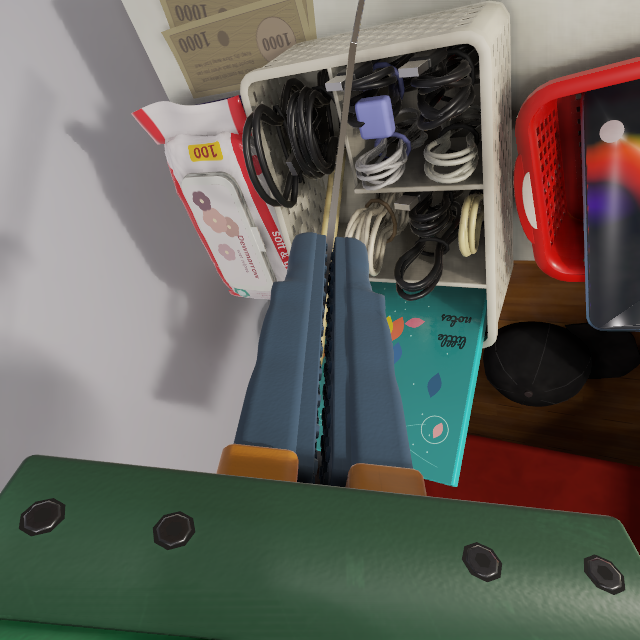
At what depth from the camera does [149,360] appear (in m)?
0.652

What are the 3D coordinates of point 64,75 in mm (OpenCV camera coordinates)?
(-283, -271, 524)

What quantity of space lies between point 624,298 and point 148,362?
1.831 ft

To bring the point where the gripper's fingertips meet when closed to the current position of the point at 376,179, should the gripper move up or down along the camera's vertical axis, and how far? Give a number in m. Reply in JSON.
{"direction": "up", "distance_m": 0.066}

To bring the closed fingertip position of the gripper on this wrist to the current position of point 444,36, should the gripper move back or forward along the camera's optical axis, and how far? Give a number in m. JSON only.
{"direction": "forward", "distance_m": 0.080}

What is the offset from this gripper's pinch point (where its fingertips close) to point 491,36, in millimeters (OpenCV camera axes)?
(90, -130, 87)

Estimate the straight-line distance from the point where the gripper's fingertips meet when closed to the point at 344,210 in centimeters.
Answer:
28.1

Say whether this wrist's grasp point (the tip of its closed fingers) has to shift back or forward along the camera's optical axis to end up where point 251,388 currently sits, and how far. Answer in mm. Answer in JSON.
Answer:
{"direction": "back", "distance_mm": 74}

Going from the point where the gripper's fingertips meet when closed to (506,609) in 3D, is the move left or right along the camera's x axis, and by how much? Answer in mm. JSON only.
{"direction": "right", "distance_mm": 18}

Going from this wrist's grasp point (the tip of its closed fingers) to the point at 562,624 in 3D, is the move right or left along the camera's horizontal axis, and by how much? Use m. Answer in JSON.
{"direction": "right", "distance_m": 0.024}

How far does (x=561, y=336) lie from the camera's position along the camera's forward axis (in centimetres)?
82.1

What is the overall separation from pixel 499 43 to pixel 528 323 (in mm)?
668

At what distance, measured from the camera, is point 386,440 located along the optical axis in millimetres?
85

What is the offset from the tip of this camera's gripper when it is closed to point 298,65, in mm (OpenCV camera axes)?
(-16, -135, 124)

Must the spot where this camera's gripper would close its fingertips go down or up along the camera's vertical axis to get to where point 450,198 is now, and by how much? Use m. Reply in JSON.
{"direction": "up", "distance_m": 0.064}

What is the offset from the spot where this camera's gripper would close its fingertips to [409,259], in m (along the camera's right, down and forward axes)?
(0.062, -0.022, 0.175)

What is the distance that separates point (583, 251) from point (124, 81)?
1.829 feet

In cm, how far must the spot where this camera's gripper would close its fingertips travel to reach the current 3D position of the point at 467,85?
16.2

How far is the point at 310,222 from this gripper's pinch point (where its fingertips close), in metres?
0.252

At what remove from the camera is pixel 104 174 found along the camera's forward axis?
57.4 cm
